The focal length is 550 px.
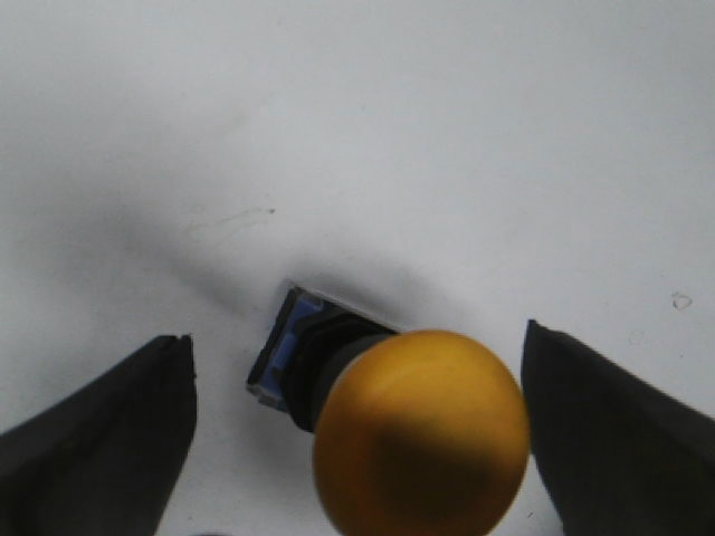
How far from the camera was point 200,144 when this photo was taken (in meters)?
0.152

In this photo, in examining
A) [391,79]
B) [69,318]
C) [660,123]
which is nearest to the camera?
[69,318]

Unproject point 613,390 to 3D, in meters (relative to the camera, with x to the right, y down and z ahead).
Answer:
(0.040, 0.023, 0.088)

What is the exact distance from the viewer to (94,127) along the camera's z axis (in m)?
0.144

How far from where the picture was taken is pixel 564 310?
0.623 feet

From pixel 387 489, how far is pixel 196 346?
8.2 centimetres

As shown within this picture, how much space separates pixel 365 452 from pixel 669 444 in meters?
0.043

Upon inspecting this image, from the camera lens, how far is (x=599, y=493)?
89mm

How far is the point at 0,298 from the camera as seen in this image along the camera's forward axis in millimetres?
138

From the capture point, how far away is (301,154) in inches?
6.32

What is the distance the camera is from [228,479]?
15.6cm

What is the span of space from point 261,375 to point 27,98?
0.092 metres

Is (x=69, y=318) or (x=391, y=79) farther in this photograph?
(x=391, y=79)

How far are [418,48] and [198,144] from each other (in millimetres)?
74

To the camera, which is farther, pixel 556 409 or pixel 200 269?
pixel 200 269

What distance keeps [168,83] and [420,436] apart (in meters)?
0.114

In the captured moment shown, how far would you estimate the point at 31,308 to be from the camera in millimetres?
140

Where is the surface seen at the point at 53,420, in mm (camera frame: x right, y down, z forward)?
(-42, 24, 76)

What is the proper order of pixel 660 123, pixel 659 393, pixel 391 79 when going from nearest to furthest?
pixel 659 393
pixel 391 79
pixel 660 123

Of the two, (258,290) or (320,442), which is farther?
(258,290)

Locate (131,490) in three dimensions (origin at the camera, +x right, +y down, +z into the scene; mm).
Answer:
(-36, 39, 87)

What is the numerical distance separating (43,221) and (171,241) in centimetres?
3.1

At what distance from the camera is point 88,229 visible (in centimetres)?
14.4
